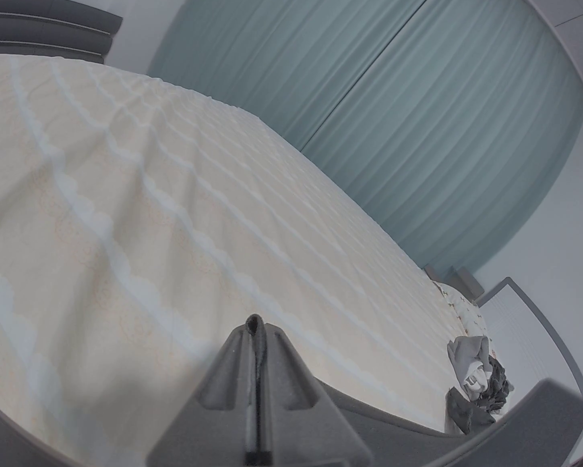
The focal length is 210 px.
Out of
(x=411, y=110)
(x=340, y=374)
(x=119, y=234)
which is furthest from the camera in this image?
(x=411, y=110)

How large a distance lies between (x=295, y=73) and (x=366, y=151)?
2.322ft

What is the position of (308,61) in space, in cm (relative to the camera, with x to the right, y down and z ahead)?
(15.5, -112.9, 113.4)

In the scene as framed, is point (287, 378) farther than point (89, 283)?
No

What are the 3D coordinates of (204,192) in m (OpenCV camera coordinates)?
(-0.102, -0.048, 0.228)

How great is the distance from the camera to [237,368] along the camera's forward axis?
0.209ft

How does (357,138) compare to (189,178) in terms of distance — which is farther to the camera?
(357,138)

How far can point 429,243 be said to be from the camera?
4.740 feet

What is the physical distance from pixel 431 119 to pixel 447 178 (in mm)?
406

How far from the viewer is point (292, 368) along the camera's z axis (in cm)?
6.6

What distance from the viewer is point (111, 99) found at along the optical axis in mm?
221

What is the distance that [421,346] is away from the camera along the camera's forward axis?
38.1 centimetres

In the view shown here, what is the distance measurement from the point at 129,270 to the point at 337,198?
0.76m

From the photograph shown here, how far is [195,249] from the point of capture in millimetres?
165

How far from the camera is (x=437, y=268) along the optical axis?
4.938 feet

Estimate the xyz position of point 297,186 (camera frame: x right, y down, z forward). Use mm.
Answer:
(17, -117, 522)

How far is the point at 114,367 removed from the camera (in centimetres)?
7.2

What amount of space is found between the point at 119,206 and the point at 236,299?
0.12 metres

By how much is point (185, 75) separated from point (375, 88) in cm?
146.5

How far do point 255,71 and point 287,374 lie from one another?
5.477 ft

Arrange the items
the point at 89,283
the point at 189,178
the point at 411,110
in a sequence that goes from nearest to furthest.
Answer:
the point at 89,283
the point at 189,178
the point at 411,110

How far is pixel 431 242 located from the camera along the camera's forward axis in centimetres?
143.9

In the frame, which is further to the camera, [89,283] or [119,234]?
[119,234]
